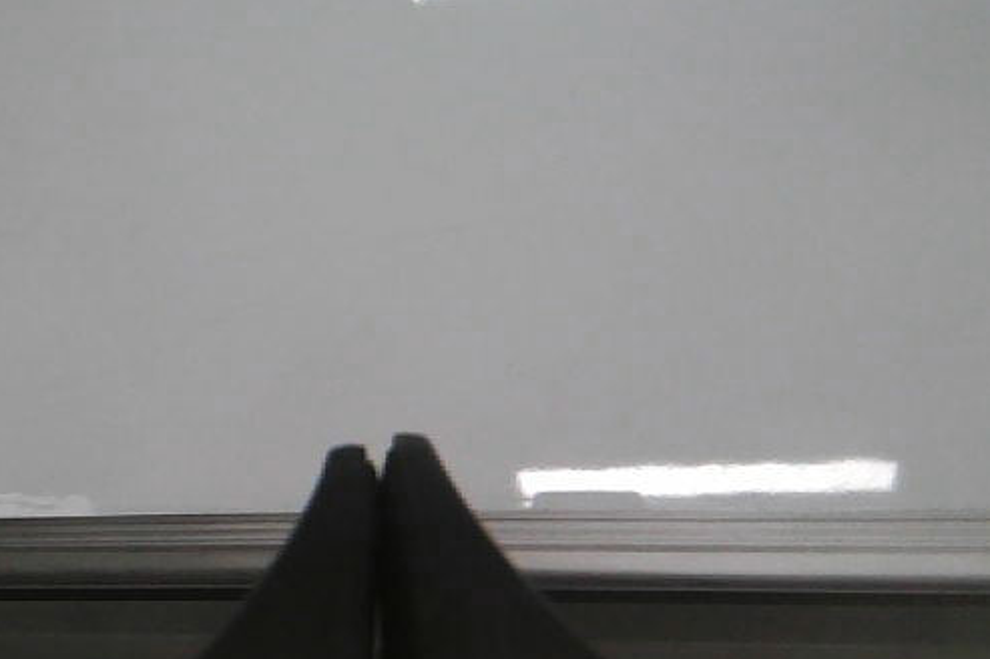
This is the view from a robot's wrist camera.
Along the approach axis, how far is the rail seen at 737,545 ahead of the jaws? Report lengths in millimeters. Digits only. 128
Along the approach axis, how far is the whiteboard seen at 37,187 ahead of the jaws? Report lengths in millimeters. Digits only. 241
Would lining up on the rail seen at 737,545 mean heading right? yes
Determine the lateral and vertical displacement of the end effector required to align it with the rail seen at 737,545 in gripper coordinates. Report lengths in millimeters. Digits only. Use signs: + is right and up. 99, -103
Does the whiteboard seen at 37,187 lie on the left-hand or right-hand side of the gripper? left
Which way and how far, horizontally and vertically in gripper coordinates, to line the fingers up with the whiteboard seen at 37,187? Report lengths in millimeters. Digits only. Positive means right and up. -121, -33
